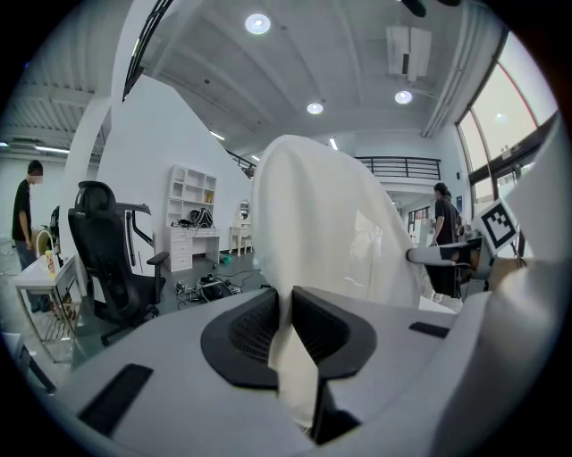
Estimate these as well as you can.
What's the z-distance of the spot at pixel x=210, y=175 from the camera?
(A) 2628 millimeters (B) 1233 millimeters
A
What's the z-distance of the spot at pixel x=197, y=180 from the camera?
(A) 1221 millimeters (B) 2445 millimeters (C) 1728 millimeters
B
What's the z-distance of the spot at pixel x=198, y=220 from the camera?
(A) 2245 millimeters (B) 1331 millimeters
A
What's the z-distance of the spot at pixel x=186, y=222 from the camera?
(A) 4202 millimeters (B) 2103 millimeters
B
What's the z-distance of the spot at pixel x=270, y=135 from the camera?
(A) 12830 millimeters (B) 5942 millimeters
B
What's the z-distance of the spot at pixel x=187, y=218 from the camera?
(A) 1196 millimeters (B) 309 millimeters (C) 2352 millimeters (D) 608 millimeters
C
